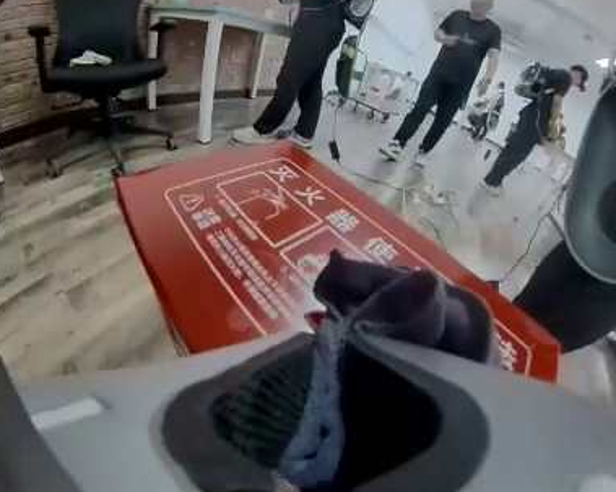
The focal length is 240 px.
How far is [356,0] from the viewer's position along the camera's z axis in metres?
0.89

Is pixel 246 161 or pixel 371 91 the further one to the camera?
pixel 371 91

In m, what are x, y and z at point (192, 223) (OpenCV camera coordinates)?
(-0.081, -0.015, 0.165)

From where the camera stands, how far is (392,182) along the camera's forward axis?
64.85 inches

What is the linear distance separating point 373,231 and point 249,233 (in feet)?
0.32

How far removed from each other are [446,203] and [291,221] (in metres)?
1.74

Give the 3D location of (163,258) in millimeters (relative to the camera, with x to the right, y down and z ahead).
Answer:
(-89, 10, 142)

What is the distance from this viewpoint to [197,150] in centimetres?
130.7

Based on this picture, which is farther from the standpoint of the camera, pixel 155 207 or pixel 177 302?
pixel 155 207

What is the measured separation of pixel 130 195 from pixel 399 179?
180.9 cm

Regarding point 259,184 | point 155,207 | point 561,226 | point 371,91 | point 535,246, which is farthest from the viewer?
point 371,91

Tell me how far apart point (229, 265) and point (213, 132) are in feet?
5.54

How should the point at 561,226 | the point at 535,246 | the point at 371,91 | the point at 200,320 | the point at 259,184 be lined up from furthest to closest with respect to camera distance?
the point at 371,91, the point at 561,226, the point at 535,246, the point at 259,184, the point at 200,320

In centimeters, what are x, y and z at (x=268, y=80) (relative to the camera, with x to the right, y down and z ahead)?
(-48.0, -185.7, 240.4)

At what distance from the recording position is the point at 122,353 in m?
0.54

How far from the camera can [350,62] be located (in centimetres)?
116.8

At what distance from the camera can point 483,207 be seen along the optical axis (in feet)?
5.91

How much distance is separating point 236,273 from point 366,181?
1.53 meters

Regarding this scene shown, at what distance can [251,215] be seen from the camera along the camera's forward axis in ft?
0.60

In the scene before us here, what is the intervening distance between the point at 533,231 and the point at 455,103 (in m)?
1.44

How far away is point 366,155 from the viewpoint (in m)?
1.92

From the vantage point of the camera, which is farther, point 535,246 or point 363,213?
point 535,246

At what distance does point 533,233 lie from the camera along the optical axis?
5.740ft
